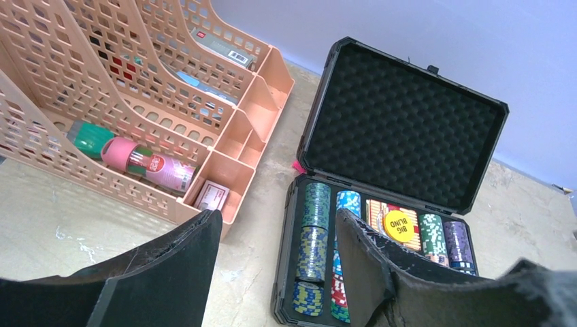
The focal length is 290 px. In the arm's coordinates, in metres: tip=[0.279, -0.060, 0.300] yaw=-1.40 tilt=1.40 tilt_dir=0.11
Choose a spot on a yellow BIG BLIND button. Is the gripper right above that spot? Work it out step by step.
Yellow BIG BLIND button: at (398, 223)
Where the gripper would land: (211, 295)
Offset right in the picture: about 0.249 m
Offset up in the picture: about 0.102 m
Picture right, in the arm's axes = (cos(yaw), sin(yaw)) = (cos(-1.40), sin(-1.40)) = (0.170, -0.985)
Picture up, in the arm's axes = (-sin(yaw), cos(yaw)) = (0.985, 0.170)
Move = offset right * picture right + offset up * picture up = 0.249 * (0.170, -0.985) + 0.102 * (0.985, 0.170) = (0.143, -0.228) m
Target = tip + move = (0.279, -0.060) + (0.143, -0.228) = (0.422, -0.288) m
Distance to move = sqrt(0.143^2 + (-0.228)^2) = 0.269 m
Lined up (within 0.02 m)? 0.269 >= 0.02, so no
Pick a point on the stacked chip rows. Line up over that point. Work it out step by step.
Stacked chip rows: at (315, 232)
Where the gripper would land: (211, 295)
Offset right in the picture: about 0.118 m
Offset up in the picture: about 0.076 m
Picture right, in the arm's axes = (cos(yaw), sin(yaw)) = (cos(-1.40), sin(-1.40)) = (0.170, -0.985)
Picture up, in the arm's axes = (-sin(yaw), cos(yaw)) = (0.985, 0.170)
Move = offset right * picture right + offset up * picture up = 0.118 * (0.170, -0.985) + 0.076 * (0.985, 0.170) = (0.095, -0.103) m
Target = tip + move = (0.279, -0.060) + (0.095, -0.103) = (0.374, -0.163) m
Distance to move = sqrt(0.095^2 + (-0.103)^2) = 0.140 m
Lined up already (within 0.02 m)? 0.140 >= 0.02, so no
